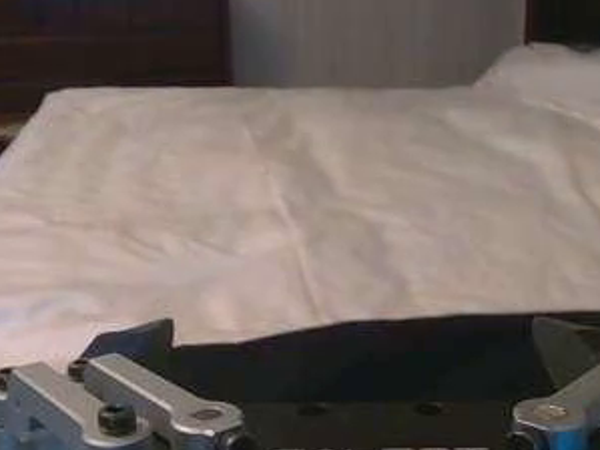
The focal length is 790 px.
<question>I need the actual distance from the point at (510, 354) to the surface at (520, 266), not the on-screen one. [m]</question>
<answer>0.235 metres</answer>
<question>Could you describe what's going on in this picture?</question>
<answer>A large, pale, slightly wrinkled cloth is spread over what looks like a bed, with a paler rumpled bundle at the far right. Behind it are dark brown furniture and a plain greyish wall. Metal and black parts of a gripper show along the bottom edge.</answer>
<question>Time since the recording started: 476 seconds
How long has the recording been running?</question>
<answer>476 seconds</answer>
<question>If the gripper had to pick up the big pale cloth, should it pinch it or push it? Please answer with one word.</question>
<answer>Pinch</answer>
